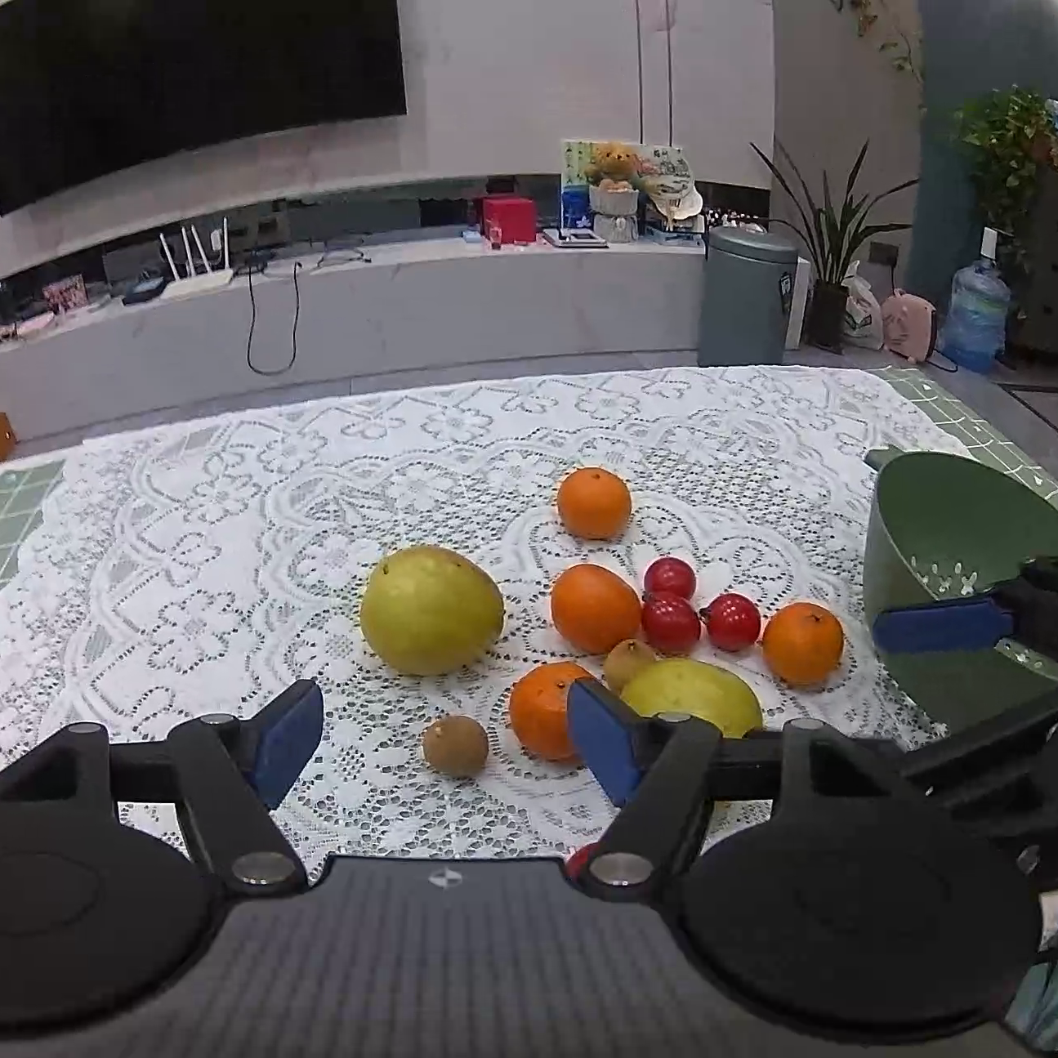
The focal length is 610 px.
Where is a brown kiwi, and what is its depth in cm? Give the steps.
Position in the image: (456, 744)
Edges: (421, 747), (488, 747)
Apparent size = 488 - 421 = 67 px
Physical size ≈ 2.9 cm
Depth = focal length × physical size / apparent size = 610 × 2.9 / 67 = 26.4 cm
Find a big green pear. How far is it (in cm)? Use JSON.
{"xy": [431, 609], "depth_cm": 27.3}
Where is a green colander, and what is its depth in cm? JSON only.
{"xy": [957, 573], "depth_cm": 30.9}
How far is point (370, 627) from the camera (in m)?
0.28
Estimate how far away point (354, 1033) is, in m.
0.04
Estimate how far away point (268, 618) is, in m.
0.34
